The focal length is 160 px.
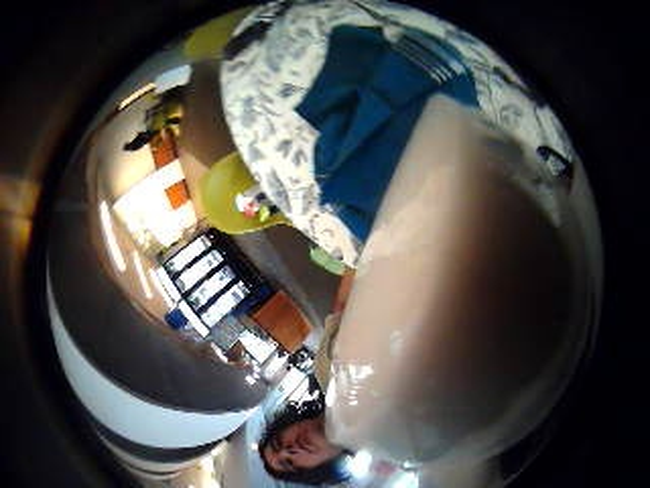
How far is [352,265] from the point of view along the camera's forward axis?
0.35 m

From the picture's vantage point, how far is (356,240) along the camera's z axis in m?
0.30

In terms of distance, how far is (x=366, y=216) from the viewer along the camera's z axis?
8.03 inches

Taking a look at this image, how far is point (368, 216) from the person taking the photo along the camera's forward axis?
20.2 cm
